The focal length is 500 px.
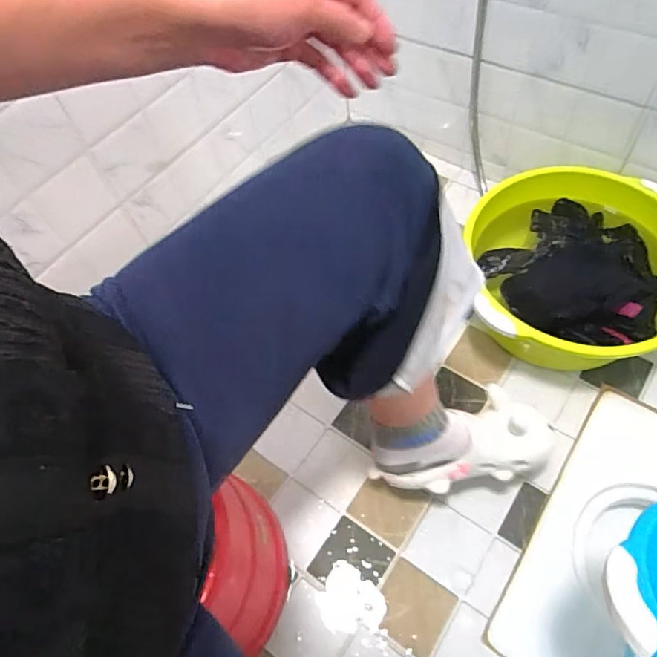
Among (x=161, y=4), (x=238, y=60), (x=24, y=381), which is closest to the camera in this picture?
(x=24, y=381)

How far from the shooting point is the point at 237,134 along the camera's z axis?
3.128ft

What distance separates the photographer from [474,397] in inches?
31.89

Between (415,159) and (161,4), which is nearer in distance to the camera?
(161,4)

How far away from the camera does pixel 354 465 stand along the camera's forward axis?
77.2cm

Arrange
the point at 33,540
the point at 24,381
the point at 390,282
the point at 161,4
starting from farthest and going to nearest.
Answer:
1. the point at 390,282
2. the point at 161,4
3. the point at 24,381
4. the point at 33,540

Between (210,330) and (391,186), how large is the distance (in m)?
0.191

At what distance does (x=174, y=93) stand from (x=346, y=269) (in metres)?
0.542

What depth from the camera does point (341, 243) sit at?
410 millimetres

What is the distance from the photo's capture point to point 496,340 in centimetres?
85.9

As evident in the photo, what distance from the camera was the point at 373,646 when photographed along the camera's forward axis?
2.141 ft

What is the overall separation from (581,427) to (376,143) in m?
0.611

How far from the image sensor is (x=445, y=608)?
67.2 centimetres

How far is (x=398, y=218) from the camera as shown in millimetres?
409

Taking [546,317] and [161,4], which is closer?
[161,4]

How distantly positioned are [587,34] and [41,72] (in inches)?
30.41

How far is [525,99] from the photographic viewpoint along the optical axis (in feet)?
2.936

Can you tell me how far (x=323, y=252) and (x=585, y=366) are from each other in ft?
1.981

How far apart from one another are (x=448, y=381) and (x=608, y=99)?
526 millimetres

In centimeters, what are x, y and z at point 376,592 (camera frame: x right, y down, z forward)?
(6.7, 37.2, 68.8)

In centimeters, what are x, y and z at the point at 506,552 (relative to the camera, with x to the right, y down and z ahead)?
(26.0, 32.6, 70.8)

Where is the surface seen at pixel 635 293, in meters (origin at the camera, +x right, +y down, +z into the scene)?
(0.429, -0.049, 0.681)

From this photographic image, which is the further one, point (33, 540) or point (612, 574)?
point (612, 574)
